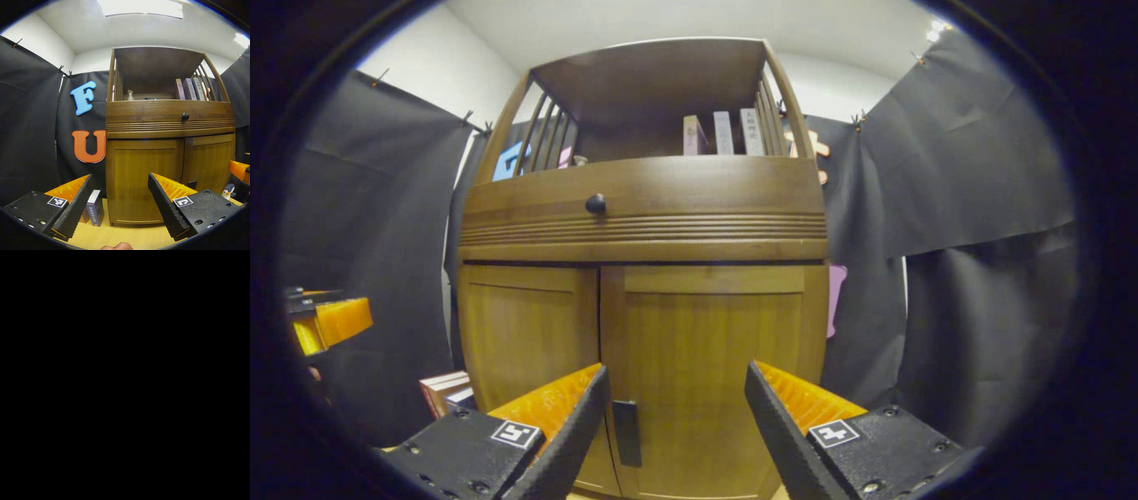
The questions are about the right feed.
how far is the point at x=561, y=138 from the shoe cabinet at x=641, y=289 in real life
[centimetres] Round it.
66 centimetres.

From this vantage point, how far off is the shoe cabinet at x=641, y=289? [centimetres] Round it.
30 centimetres.

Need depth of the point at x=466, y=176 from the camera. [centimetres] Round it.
81 centimetres.

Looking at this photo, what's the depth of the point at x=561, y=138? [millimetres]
672 millimetres.

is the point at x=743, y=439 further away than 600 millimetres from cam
No.

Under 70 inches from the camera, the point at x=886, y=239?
Yes.

